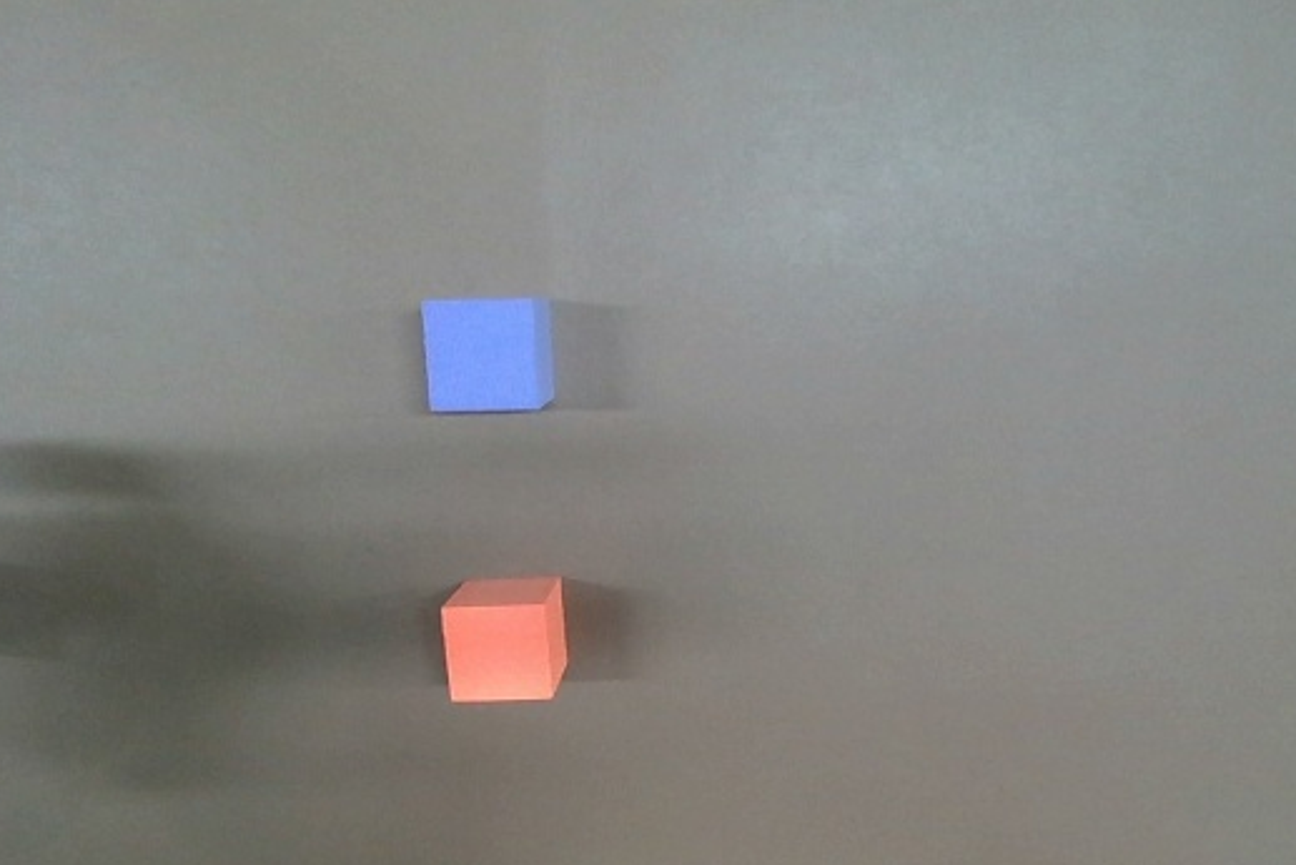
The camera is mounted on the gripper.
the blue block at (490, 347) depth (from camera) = 524 millimetres
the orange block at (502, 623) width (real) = 71 millimetres
